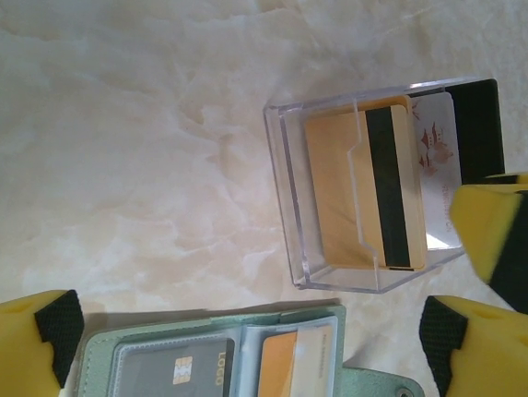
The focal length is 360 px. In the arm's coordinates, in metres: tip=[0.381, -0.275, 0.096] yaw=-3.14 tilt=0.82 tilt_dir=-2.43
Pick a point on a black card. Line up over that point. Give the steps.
Black card: pixel (173, 369)
Where the gripper would land: (134, 263)
Offset right in the image ≈ 0.015 m
Offset up in the image ≈ -0.046 m
Image right, in the arm's axes = (cos(yaw), sin(yaw)) = (cos(-3.14), sin(-3.14)) = (-1.000, -0.002)
Image up, in the arm's axes = (-sin(yaw), cos(yaw)) = (0.002, -1.000)
Move = offset right × image right + offset up × image up = 0.015 × (-1.000, -0.002) + (-0.046) × (0.002, -1.000) = (-0.015, 0.046) m
Target = tip + move = (0.381, -0.275) + (-0.015, 0.046) = (0.366, -0.229) m
Distance to move = √((-0.015)² + 0.046²) = 0.048 m
Lined up before moving (within 0.02 m)? 0.048 ≥ 0.02, so no
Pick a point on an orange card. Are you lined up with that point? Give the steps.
Orange card: pixel (281, 362)
Where the gripper would land: (134, 263)
Offset right in the image ≈ 0.074 m
Offset up in the image ≈ -0.058 m
Image right, in the arm's axes = (cos(yaw), sin(yaw)) = (cos(-3.14), sin(-3.14)) = (-1.000, -0.002)
Image up, in the arm's axes = (-sin(yaw), cos(yaw)) = (0.002, -1.000)
Move = offset right × image right + offset up × image up = 0.074 × (-1.000, -0.002) + (-0.058) × (0.002, -1.000) = (-0.074, 0.058) m
Target = tip + move = (0.381, -0.275) + (-0.074, 0.058) = (0.307, -0.217) m
Distance to move = √((-0.074)² + 0.058²) = 0.094 m
Lined up (within 0.02 m)? 0.094 ≥ 0.02, so no
